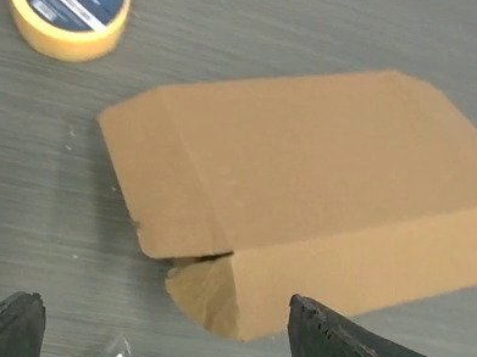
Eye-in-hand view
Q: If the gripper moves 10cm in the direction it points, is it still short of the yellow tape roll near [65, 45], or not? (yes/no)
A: Yes
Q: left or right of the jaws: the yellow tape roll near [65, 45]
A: Left.
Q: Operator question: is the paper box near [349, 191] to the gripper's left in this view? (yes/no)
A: No
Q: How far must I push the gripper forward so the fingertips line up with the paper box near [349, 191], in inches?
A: 7.2in.
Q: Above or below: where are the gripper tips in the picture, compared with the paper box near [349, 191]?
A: Below.
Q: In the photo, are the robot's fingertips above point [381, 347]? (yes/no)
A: Yes.
